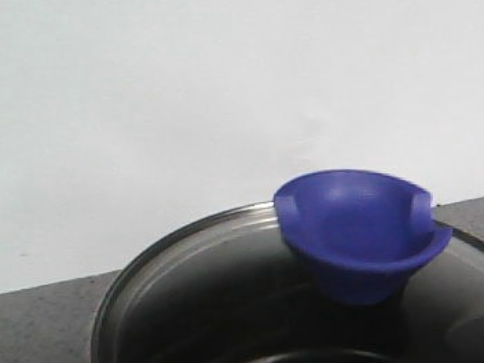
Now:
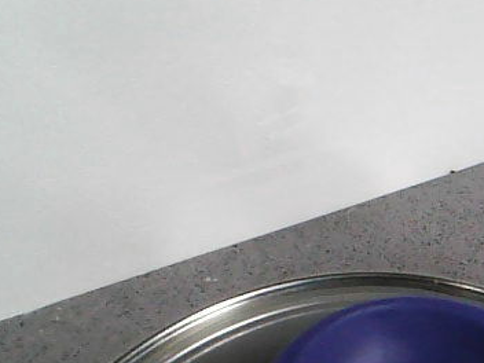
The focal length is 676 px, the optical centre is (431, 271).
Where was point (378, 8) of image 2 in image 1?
[382, 70]
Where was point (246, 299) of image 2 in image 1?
[268, 209]
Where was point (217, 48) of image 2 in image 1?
[263, 88]
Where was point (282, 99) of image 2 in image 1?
[307, 129]
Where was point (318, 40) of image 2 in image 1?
[336, 89]
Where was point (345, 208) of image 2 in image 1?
hidden
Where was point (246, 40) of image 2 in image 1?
[284, 84]
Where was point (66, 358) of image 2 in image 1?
hidden
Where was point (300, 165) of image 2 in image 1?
hidden
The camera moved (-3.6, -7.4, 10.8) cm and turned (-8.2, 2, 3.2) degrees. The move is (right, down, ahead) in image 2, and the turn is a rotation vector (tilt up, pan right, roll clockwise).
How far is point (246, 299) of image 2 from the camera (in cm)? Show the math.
Same point in image 1: (268, 209)
Lens distortion: small
Corrected for the turn = (268, 209) rotated by (8.2, -2, -3.2) degrees = (233, 119)
Parallax in y = 119 - 299 = -180 px
Pixels from centre = 119 - 271 = -152 px
Depth = (focal length * move down - pixels from centre * move ahead) / parallax = (676 * (-7.4) - (-152) * 10.8) / (-180) = (-5002.4 - (-1641.6)) / (-180) = -3360.8 / (-180) = 18.7 cm
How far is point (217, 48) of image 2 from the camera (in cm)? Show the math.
Same point in image 1: (263, 88)
Lens distortion: small
Corrected for the turn = (263, 88) rotated by (8.2, -2, -3.2) degrees = (215, -12)
Parallax in y = -12 - 48 = -60 px
Pixels from centre = -12 - 271 = -283 px
Depth = (focal length * move down - pixels from centre * move ahead) / parallax = (676 * (-7.4) - (-283) * 10.8) / (-60) = (-5002.4 - (-3056.4)) / (-60) = -1946 / (-60) = 32.4 cm
